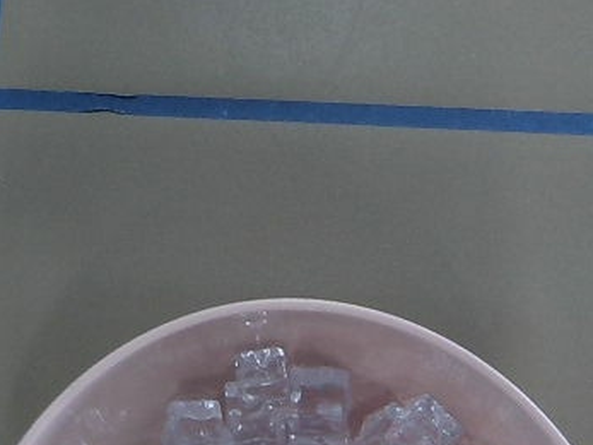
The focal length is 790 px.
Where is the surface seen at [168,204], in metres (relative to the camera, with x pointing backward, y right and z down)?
(-0.353, -0.058, -0.008)

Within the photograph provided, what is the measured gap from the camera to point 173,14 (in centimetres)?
36.4

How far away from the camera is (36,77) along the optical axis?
35.6 cm

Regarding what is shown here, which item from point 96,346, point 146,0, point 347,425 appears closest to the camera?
point 347,425

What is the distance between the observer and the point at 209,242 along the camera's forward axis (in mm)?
352

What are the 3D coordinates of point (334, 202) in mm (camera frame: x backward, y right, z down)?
(-359, 17, -9)

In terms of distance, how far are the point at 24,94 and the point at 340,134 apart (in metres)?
0.15

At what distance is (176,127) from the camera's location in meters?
0.36

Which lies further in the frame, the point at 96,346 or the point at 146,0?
the point at 146,0

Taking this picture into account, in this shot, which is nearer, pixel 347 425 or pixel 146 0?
pixel 347 425

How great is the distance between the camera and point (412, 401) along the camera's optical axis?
0.991 feet

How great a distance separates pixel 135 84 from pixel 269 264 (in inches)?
4.07

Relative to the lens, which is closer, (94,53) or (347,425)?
(347,425)

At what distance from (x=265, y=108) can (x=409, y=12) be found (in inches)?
3.24

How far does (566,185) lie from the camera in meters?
0.37

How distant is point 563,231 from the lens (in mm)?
364

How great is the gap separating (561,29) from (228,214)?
17.8 centimetres

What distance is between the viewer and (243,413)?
1.013 ft

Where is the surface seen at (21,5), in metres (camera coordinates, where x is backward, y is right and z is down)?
(-0.360, -0.131, -0.103)

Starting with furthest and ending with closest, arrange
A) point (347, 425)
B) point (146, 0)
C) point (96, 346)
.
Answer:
1. point (146, 0)
2. point (96, 346)
3. point (347, 425)

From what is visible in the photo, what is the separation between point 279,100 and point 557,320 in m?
0.15

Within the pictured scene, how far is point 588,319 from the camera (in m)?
0.36

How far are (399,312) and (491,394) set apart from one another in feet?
0.31
